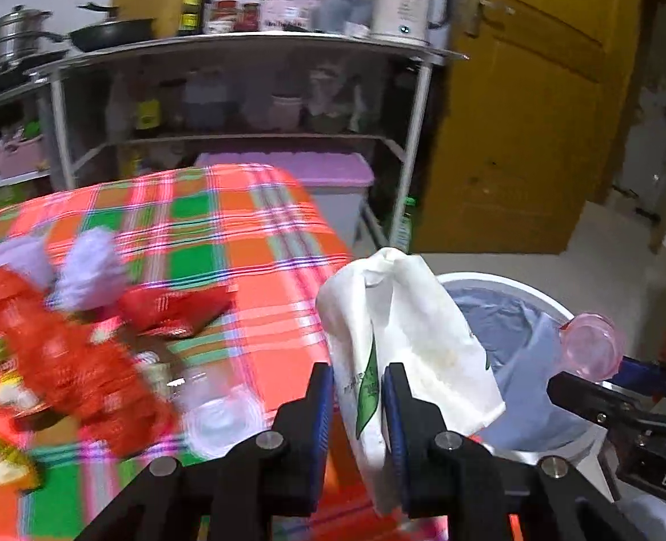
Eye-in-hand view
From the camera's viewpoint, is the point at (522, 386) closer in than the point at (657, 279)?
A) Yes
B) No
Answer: A
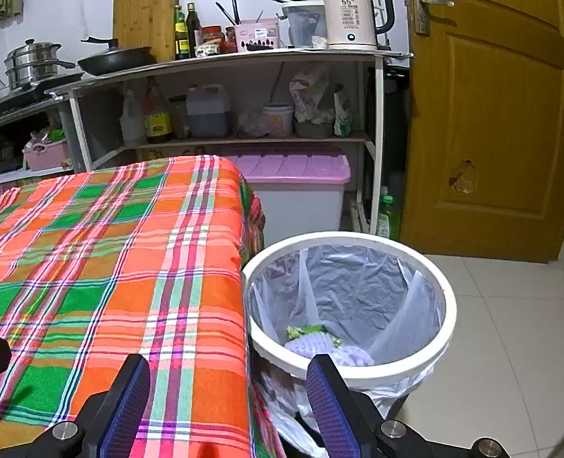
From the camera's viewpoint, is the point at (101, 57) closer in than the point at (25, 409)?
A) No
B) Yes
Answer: A
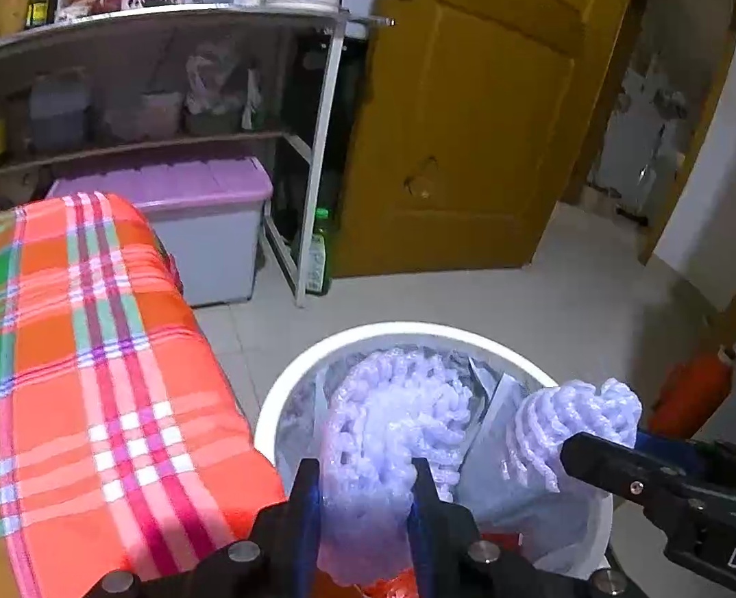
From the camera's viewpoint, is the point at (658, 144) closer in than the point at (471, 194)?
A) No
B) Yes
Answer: A
